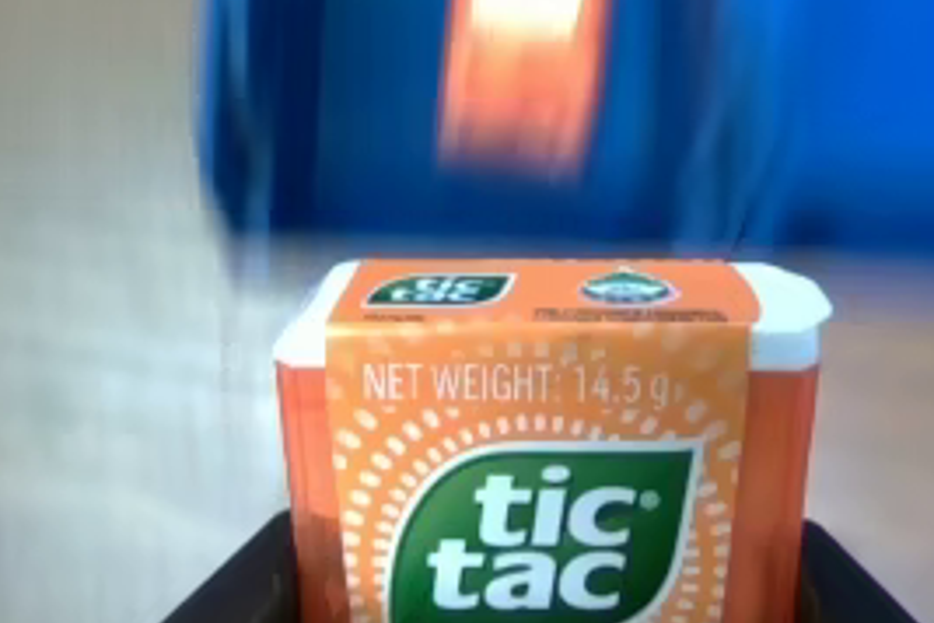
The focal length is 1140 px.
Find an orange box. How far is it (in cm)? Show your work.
Position in the image: (543, 407)
Edges: (295, 528), (799, 528)
Span in the image = 799 - 295 = 504 px
Actual span ~ 3.6 cm
Distance = focal length * actual span / span in the image = 1140 * 3.6 / 504 = 8.1 cm
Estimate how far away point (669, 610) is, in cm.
7.9
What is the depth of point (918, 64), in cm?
26.6
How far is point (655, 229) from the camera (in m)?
0.26
